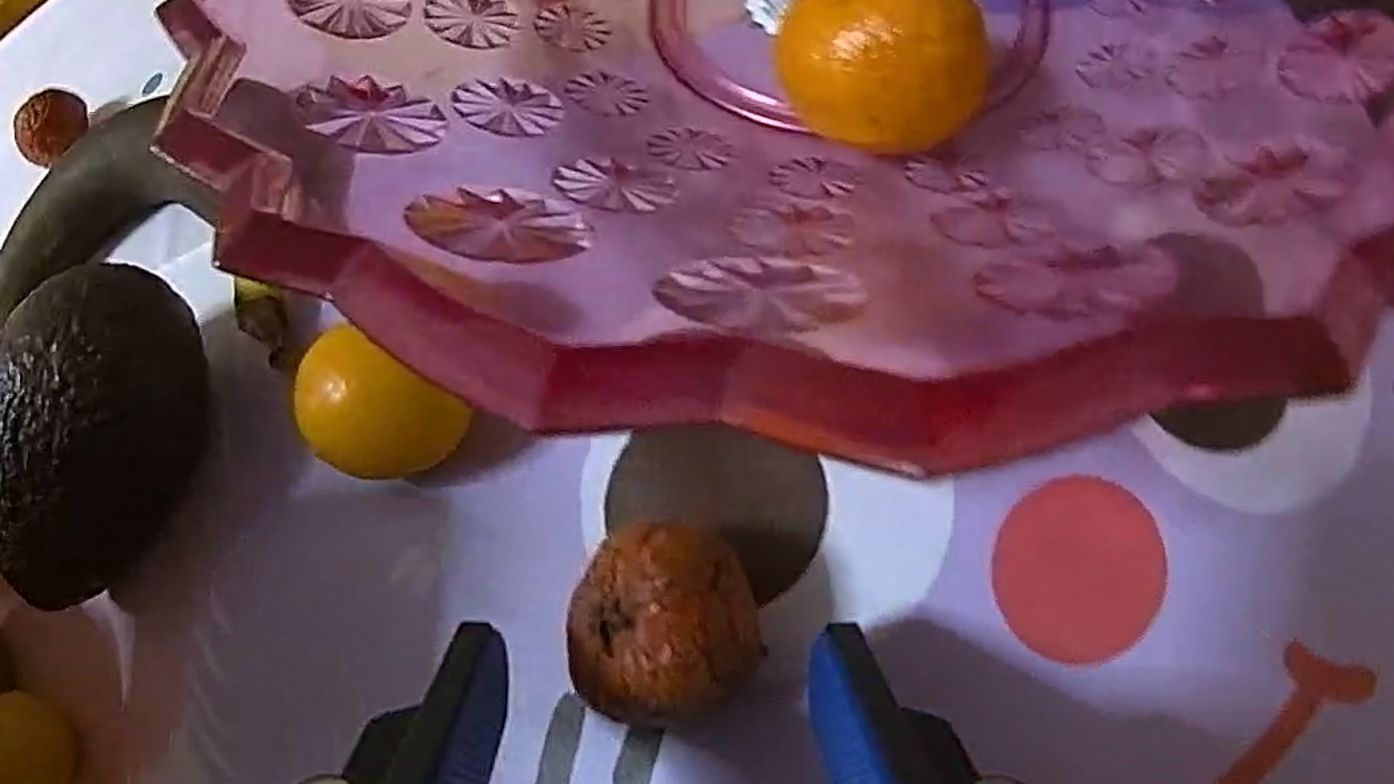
### Someone named the side of the avocado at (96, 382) that the shrivelled brown fruit at (657, 616) is on and got it right. Which side did they name, right or left?
Right.

### Seen from the reverse side of a transparent slide of this photo, which side of the avocado is the shrivelled brown fruit at (657, 616) on: right or left?
Left.

